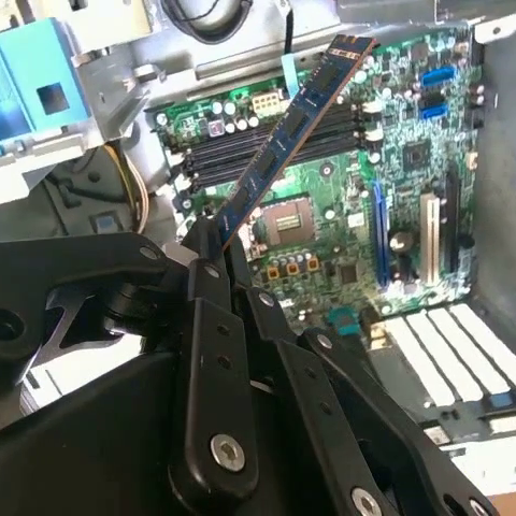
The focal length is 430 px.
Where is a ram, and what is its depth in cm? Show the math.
Location: (292, 134)
Edge pixels: (219, 231), (358, 36)
Apparent span = √((358 − 219)² + (231 − 36)²) = 239 px
Real span ≈ 7.7 cm
Depth = focal length × real span ÷ apparent span = 430 × 7.7 ÷ 239 = 13.9 cm
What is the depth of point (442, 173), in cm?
35.0
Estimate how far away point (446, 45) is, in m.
0.30
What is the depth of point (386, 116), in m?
0.33
